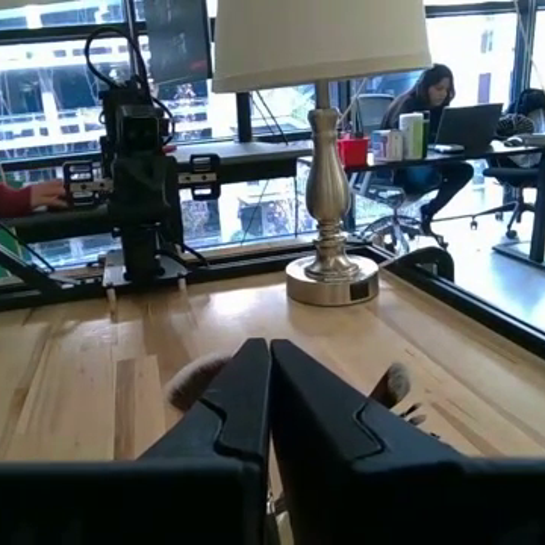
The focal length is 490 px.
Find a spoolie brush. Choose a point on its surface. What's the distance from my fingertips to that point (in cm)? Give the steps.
Where the fingertips would meet: at (276, 357), depth: about 10.9 cm
Spoolie brush: at (186, 385), depth: about 25.3 cm
Ahead = object depth - fingertip depth = 25.3 - 10.9 = 14.4 cm
Right of the fingertips: about -3.2 cm
Down from the fingertips: about 3.9 cm
Straight-line distance = sqrt(ahead^2 + right^2 + down^2) = sqrt(14.4^2 + (-3.2)^2 + 3.9^2) = 15.3 cm
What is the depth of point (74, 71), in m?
3.56
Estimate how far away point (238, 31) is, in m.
0.53
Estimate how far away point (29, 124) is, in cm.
354.8
